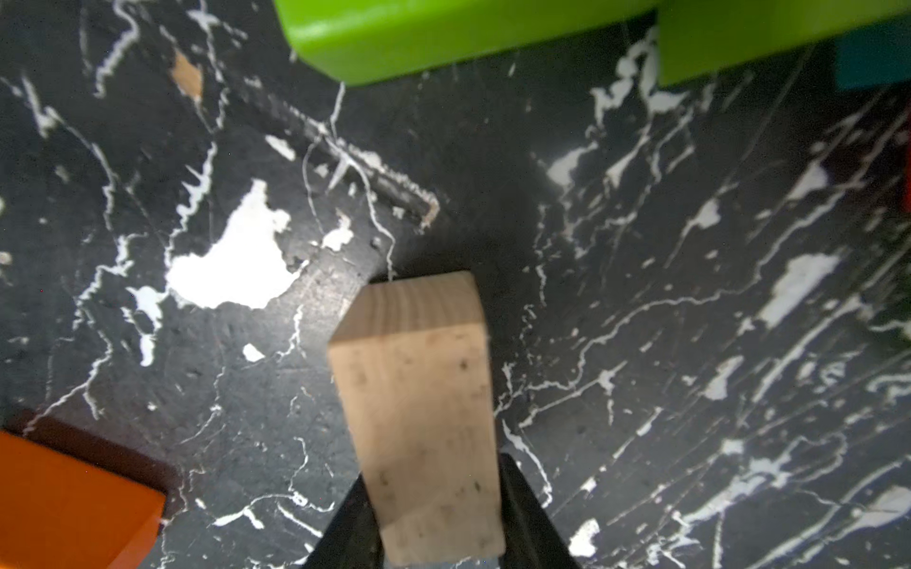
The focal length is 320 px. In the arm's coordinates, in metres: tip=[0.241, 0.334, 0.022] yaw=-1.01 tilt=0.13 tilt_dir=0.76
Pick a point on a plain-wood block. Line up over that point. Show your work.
Plain-wood block: pixel (441, 479)
Going straight down, the gripper lands at: (461, 472)
Error right in the picture ≈ -0.004 m
Error up in the picture ≈ 0.022 m (measured in the arm's xy plane; from this camera angle, the point appears below the landing spot)
Picture right, in the arm's axes = (cos(yaw), sin(yaw)) = (cos(-1.01), sin(-1.01)) = (0.532, -0.847)
Picture up, in the arm's axes = (-sin(yaw), cos(yaw)) = (0.847, 0.532)
Move = error right × picture right + error up × picture up = -0.004 × (0.532, -0.847) + 0.022 × (0.847, 0.532) = (0.017, 0.015) m
New position = tip + move = (0.241, 0.334) + (0.017, 0.015) = (0.258, 0.349) m
Length of the move = √(0.017² + 0.015²) = 0.023 m
Lined up already (within 0.02 m)? 0.023 ≥ 0.02, so no
